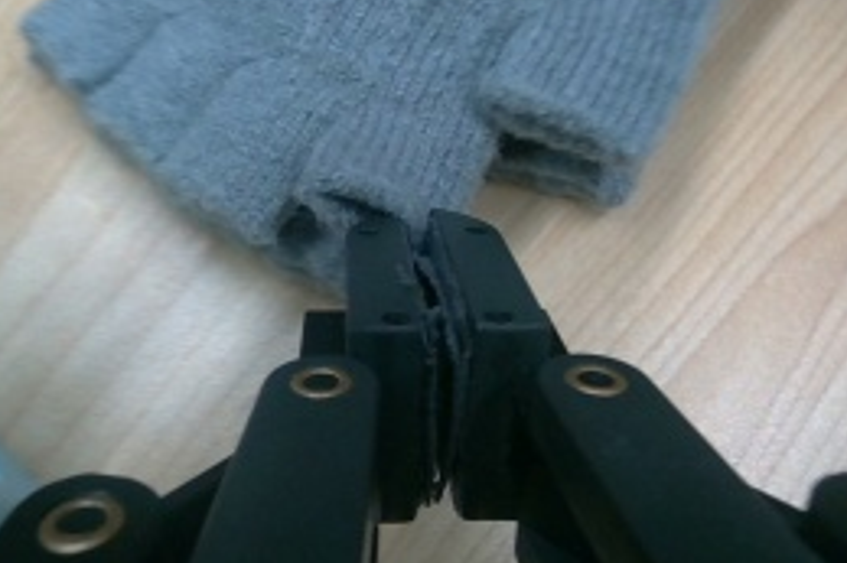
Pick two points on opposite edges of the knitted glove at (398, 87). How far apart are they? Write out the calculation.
True size ~ 11.3 cm
Endpoints: (70, 87), (679, 87)
Size in the image = 679 - 70 = 609 px
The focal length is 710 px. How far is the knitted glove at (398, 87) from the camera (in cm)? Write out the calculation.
Distance = focal length * true size / size in the image = 710 * 11.3 / 609 = 13.2 cm
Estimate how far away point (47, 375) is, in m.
0.125
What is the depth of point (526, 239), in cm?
13.1
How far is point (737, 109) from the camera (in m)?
0.139
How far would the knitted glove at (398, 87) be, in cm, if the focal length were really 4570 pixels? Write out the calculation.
Distance = focal length * true size / size in the image = 4570 * 11.3 / 609 = 84.8 cm
